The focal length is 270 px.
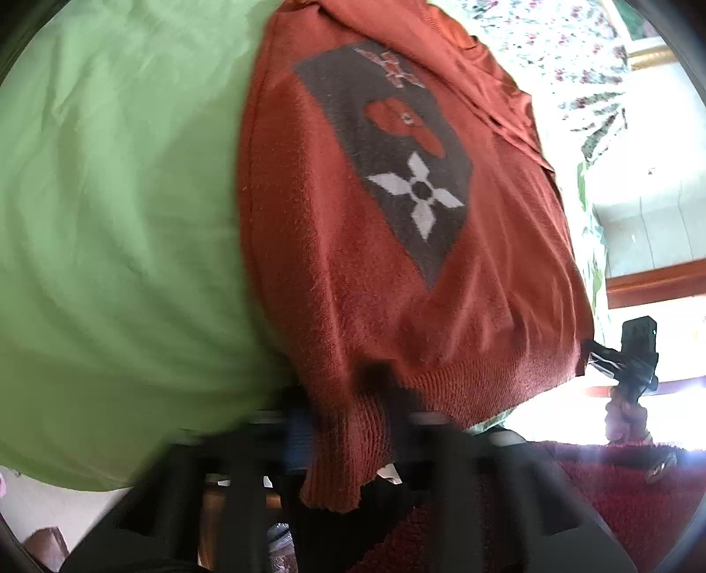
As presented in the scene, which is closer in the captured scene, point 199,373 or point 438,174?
point 199,373

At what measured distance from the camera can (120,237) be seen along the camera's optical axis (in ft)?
0.30

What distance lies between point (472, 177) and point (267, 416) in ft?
0.82

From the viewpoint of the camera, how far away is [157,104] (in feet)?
0.32

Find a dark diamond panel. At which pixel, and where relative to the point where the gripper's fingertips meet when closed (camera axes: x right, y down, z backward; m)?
(397,168), offset (0.033, -0.119, -0.034)

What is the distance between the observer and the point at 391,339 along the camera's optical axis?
136mm

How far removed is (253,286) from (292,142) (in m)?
0.07

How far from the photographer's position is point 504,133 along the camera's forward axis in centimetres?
30.5

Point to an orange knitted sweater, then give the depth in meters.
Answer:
(353,265), 0.134 meters

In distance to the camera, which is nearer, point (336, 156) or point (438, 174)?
point (336, 156)

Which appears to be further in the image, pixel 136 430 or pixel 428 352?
pixel 428 352

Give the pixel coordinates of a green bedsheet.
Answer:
(110,221)

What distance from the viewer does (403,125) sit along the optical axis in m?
0.18

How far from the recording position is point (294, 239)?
108 mm

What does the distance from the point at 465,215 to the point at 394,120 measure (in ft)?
0.30

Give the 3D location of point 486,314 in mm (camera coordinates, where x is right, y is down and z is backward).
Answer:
(99, 14, -176)

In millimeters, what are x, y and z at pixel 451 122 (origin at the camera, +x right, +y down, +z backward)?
(107, -179, -226)

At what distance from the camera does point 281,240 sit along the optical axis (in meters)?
0.11

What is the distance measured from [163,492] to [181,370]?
65 millimetres

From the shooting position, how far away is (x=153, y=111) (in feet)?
0.32
